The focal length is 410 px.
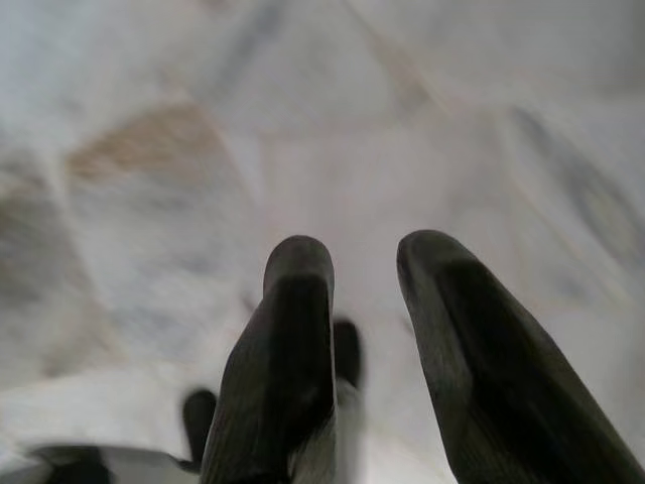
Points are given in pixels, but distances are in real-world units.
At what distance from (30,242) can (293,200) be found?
1.700 feet

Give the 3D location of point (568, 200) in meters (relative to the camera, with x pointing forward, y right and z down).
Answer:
(0.633, 0.394, -0.061)

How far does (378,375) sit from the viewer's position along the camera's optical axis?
0.627 metres

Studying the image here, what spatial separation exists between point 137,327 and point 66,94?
509 mm

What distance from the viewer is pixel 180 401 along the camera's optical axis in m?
0.651

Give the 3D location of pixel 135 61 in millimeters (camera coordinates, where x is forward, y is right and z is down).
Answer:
(810, -368, -357)

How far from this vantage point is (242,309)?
0.655m

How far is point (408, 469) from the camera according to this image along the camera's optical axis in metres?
0.610

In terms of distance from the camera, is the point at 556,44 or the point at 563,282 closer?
the point at 563,282

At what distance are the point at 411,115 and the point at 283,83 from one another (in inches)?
9.60

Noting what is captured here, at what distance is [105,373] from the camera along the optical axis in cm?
67.5

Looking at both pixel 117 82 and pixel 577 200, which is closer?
pixel 577 200

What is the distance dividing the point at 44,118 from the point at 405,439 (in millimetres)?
902

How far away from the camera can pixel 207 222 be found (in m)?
0.679

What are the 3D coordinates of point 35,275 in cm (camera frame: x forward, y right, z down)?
(74.4, -52.1, 6.7)

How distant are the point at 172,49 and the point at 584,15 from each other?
0.836 m

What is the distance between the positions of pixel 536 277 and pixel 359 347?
0.962 ft

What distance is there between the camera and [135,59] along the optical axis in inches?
31.91

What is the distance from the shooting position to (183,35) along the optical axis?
80.5cm

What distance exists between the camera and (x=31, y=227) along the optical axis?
0.774 meters
